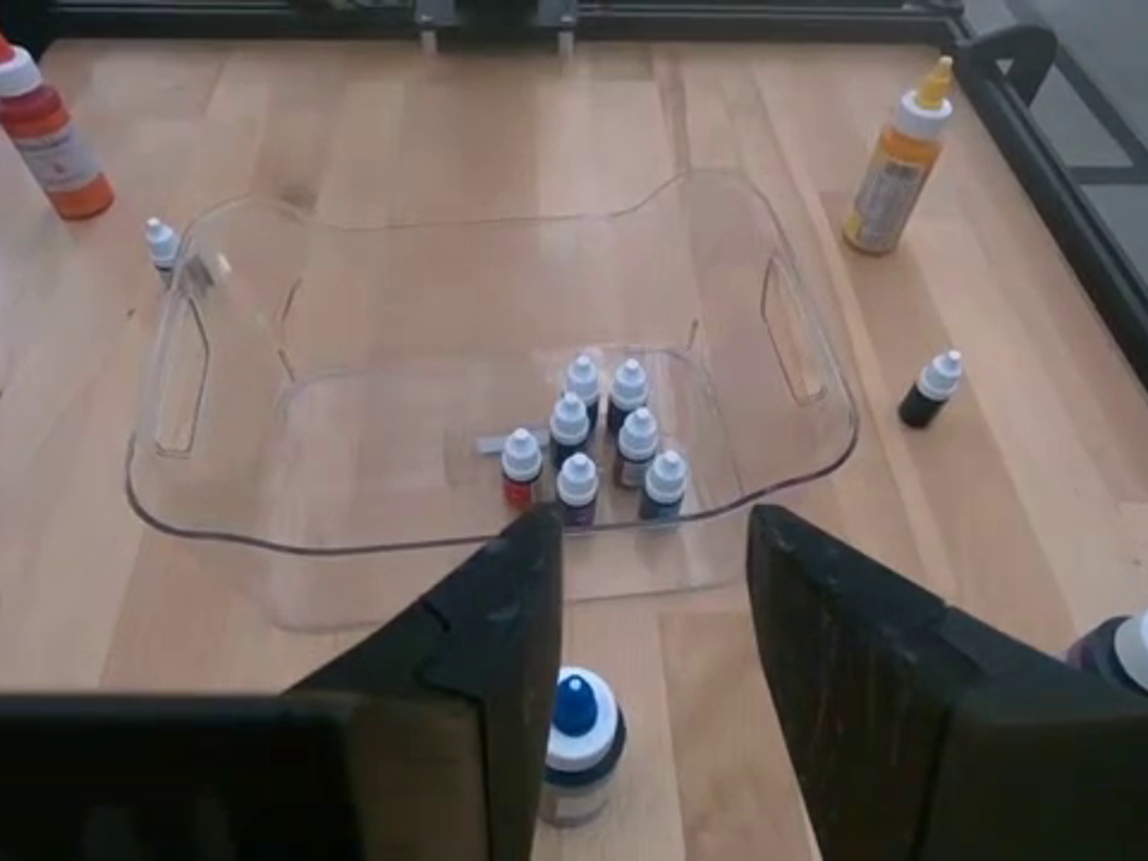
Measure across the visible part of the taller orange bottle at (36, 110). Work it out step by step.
True size ~ 3.6 cm
Endpoints: (5, 131), (59, 95)
Size in the image = sqrt((59 - 5)**2 + (131 - 95)**2) = 65 px
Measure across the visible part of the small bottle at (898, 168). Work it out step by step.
True size ~ 11.5 cm
Endpoints: (863, 252), (946, 59)
Size in the image = sqrt((946 - 863)**2 + (252 - 59)**2) = 210 px
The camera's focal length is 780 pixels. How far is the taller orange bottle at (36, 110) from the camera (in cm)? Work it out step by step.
Distance = focal length * true size / size in the image = 780 * 3.6 / 65 = 43.2 cm
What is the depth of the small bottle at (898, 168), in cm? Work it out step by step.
Distance = focal length * true size / size in the image = 780 * 11.5 / 210 = 42.7 cm
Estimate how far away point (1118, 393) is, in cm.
43.1
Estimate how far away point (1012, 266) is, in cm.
49.1
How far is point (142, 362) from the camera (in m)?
0.416
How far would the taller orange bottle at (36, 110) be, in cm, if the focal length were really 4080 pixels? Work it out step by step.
Distance = focal length * true size / size in the image = 4080 * 3.6 / 65 = 226.0 cm
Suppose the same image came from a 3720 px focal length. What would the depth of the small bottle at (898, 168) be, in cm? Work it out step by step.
Distance = focal length * true size / size in the image = 3720 * 11.5 / 210 = 203.7 cm
